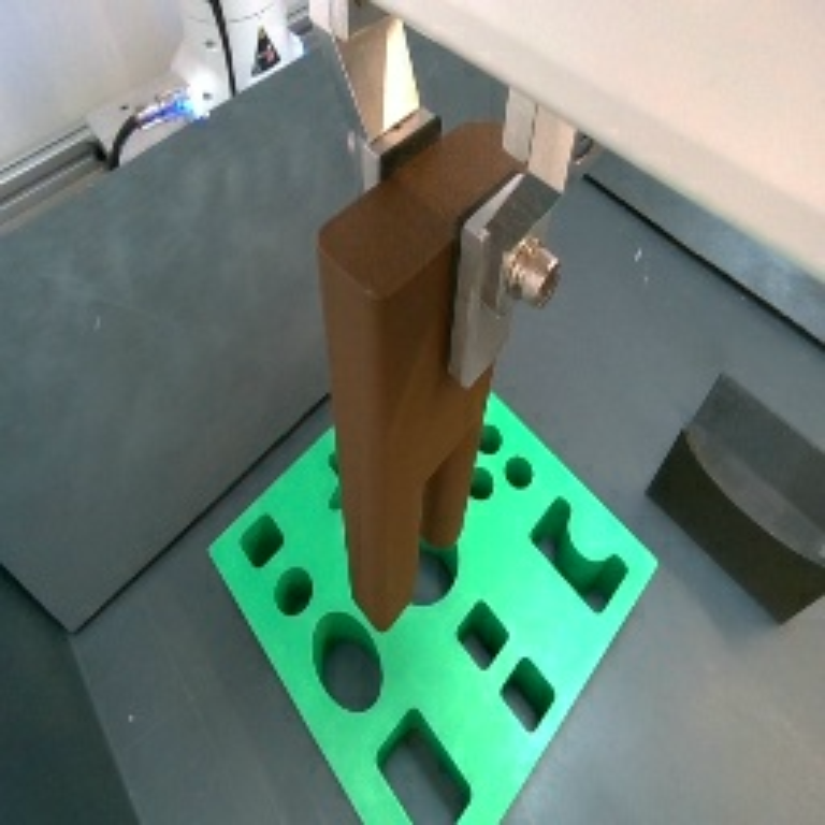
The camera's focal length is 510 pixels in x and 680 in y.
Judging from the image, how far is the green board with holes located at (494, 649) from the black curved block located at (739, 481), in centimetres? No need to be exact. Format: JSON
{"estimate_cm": 24}

